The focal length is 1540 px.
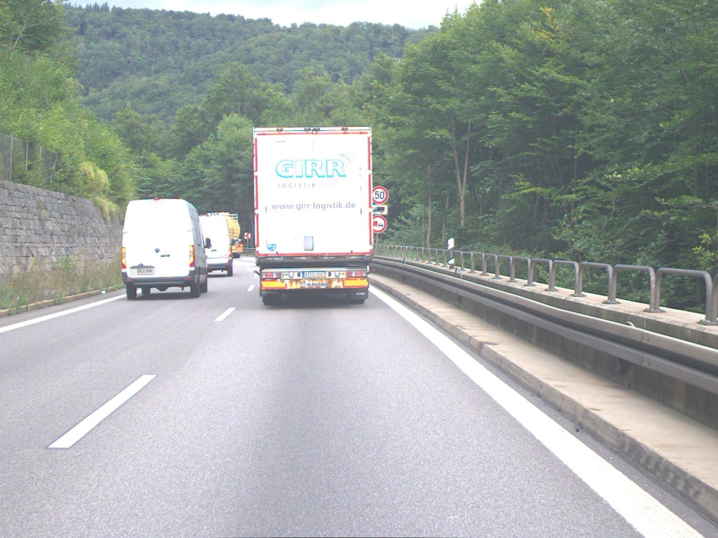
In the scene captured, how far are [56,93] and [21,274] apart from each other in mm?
23384

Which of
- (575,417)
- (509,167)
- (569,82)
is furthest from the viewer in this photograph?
(509,167)

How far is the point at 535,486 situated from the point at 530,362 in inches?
301

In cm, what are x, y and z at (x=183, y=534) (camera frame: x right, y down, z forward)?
(-89, 135, 785)

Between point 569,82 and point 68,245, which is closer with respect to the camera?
point 68,245

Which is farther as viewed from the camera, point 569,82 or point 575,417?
point 569,82

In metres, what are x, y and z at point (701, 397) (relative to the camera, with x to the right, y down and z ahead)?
(2.61, 0.98, 11.79)

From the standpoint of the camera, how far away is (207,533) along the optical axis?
26.0 feet

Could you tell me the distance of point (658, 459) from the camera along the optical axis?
32.7ft

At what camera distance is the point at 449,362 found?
1900cm

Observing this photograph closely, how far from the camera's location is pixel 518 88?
53.3 m

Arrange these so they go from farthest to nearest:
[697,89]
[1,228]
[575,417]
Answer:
[1,228]
[697,89]
[575,417]

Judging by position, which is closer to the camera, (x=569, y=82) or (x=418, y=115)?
(x=569, y=82)

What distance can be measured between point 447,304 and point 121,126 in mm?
43389

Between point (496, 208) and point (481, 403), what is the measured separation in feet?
175

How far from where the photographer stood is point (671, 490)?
932 cm

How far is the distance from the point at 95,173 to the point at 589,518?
5247 cm

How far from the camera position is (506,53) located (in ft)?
178

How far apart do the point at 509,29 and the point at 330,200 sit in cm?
2639

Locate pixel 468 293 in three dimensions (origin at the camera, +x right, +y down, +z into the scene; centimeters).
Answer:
(225, 50, 3175)

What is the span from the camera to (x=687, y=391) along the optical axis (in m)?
12.2

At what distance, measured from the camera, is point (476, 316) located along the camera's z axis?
2688cm

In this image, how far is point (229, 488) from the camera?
30.9ft
